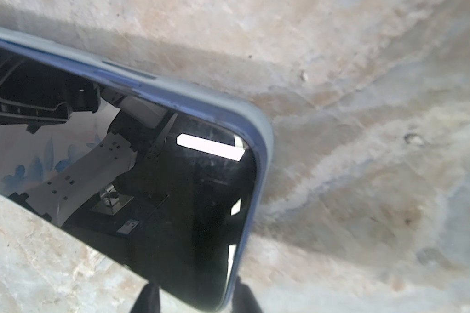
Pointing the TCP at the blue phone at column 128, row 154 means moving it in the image up.
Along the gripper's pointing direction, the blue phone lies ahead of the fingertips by 31 mm.
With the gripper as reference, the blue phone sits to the left.
